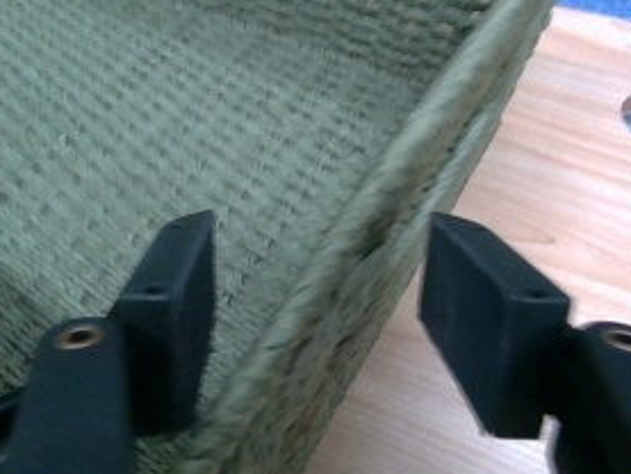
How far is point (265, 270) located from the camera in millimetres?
209

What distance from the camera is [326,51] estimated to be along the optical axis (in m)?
0.292

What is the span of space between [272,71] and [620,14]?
1472 millimetres

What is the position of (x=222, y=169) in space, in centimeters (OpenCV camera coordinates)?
(-4.6, -3.3, 24.0)

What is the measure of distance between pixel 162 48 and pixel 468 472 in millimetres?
273

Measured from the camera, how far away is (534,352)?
7.7 cm

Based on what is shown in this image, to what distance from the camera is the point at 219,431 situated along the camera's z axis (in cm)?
6.2

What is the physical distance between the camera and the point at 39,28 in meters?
0.310

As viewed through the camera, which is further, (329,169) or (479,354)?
(329,169)

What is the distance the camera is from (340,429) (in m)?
0.176

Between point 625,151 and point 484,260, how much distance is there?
0.692 feet

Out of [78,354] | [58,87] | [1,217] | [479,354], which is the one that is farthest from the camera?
[58,87]

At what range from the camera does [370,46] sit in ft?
0.921

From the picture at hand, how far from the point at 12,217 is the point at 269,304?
0.432 ft

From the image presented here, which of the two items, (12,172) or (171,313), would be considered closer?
(171,313)

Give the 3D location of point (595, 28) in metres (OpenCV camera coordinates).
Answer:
(0.169, -0.127, 0.313)

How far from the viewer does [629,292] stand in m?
0.209

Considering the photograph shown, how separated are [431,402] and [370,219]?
0.408ft

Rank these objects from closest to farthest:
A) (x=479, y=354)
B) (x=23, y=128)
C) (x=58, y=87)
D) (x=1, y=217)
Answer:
(x=479, y=354) < (x=1, y=217) < (x=23, y=128) < (x=58, y=87)

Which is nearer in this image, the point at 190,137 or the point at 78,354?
the point at 78,354

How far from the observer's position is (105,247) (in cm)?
21.4

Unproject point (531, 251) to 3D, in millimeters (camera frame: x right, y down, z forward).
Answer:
(91, 6, 218)

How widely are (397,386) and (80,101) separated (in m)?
0.225
